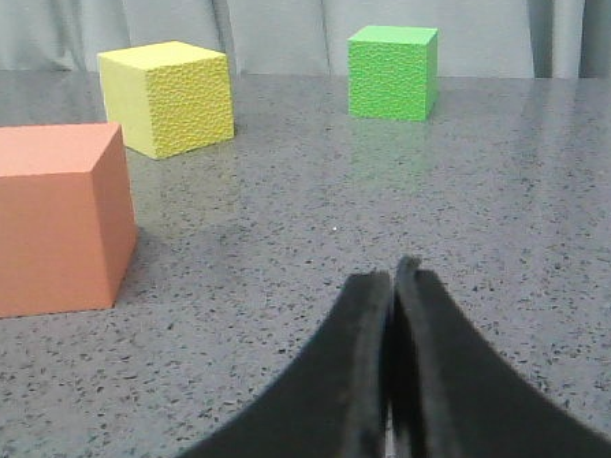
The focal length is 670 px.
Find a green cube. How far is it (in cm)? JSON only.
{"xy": [391, 59], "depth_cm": 49.8}
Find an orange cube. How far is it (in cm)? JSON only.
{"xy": [44, 231], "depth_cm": 26.3}
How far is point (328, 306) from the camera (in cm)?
28.2
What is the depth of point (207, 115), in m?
0.45
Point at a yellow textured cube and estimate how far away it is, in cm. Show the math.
Pixel: (166, 90)
Opposite edges: (105, 109), (229, 89)
Size in the image = sqrt((229 - 105)**2 + (109 - 89)**2) = 126 px
Physical size ~ 8.4 cm
Depth = focal length * physical size / size in the image = 670 * 8.4 / 126 = 44.7 cm
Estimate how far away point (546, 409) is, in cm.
7.5
